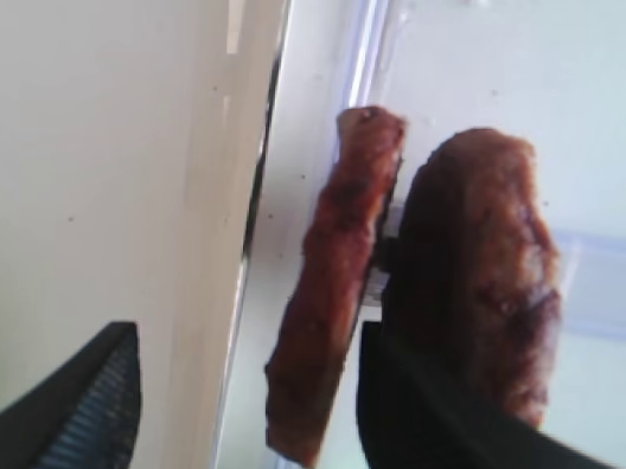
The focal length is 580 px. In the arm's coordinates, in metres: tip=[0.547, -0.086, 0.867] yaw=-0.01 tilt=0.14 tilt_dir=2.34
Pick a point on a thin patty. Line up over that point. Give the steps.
Thin patty: at (332, 278)
Going straight down, the gripper lands at: (270, 252)
Gap right in the picture ≈ 0.017 m
Gap up in the picture ≈ 0.022 m (measured parallel to the ground, though from here the point appears below the landing spot)
Picture right, in the arm's axes = (cos(yaw), sin(yaw)) = (cos(-0.01), sin(-0.01)) = (1.000, -0.010)
Picture up, in the arm's axes = (-sin(yaw), cos(yaw)) = (0.010, 1.000)
Move = gap right × picture right + gap up × picture up = 0.017 × (1.000, -0.010) + 0.022 × (0.010, 1.000) = (0.017, 0.022) m
New position = tip + move = (0.547, -0.086) + (0.017, 0.022) = (0.564, -0.064) m
Distance to move = √(0.017² + 0.022²) = 0.028 m
Lined up already (within 0.02 m)? 0.028 ≥ 0.02, so no
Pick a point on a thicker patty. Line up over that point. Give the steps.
Thicker patty: at (484, 271)
Going straight down, the gripper lands at: (270, 252)
Gap right in the picture ≈ 0.044 m
Gap up in the picture ≈ 0.024 m (measured parallel to the ground, though from here the point appears below the landing spot)
Picture right, in the arm's axes = (cos(yaw), sin(yaw)) = (cos(-0.01), sin(-0.01)) = (1.000, -0.010)
Picture up, in the arm's axes = (-sin(yaw), cos(yaw)) = (0.010, 1.000)
Move = gap right × picture right + gap up × picture up = 0.044 × (1.000, -0.010) + 0.024 × (0.010, 1.000) = (0.044, 0.024) m
New position = tip + move = (0.547, -0.086) + (0.044, 0.024) = (0.591, -0.062) m
Distance to move = √(0.044² + 0.024²) = 0.050 m
Lined up already (within 0.02 m)? 0.050 ≥ 0.02, so no
